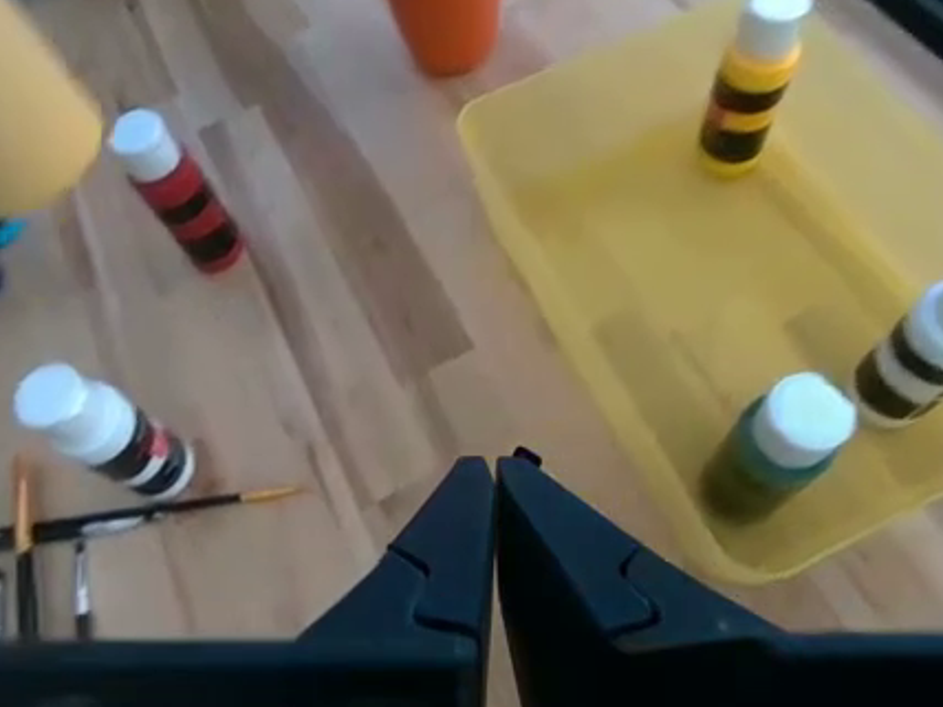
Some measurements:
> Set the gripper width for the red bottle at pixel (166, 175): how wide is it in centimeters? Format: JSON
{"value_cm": 3}
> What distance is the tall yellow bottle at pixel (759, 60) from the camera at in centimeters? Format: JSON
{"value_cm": 33}
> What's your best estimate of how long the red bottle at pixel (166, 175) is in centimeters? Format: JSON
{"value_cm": 10}
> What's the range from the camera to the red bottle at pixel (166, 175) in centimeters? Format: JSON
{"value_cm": 34}
